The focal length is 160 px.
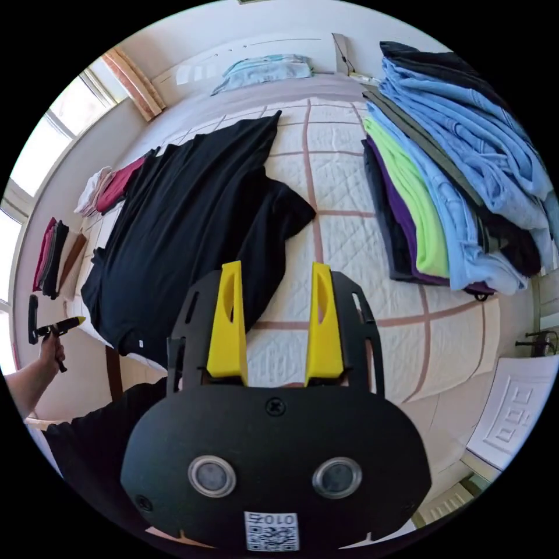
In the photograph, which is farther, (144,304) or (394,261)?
(144,304)

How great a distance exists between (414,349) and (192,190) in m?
0.62

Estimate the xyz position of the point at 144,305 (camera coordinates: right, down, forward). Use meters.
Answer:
(-0.334, 0.053, 0.315)

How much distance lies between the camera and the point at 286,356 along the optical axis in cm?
25.3

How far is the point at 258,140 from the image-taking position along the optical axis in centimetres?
36.4

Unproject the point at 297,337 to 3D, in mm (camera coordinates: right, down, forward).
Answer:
(28, 87, 258)

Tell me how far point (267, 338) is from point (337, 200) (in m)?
0.30

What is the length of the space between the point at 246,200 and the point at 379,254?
28.5 cm

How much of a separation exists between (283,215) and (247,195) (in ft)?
0.33

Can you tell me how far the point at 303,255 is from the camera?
283 mm

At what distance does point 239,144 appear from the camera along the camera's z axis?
1.225ft

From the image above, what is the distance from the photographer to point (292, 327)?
26.1cm

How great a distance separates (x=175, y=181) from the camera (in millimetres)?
393

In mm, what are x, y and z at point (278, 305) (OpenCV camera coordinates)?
(-5, 36, 271)

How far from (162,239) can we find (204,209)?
0.14 metres

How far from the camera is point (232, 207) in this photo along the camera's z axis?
0.31 m

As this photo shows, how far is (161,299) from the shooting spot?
0.31 metres

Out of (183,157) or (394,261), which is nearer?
(394,261)

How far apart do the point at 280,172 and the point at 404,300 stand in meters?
0.38

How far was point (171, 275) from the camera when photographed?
0.31m
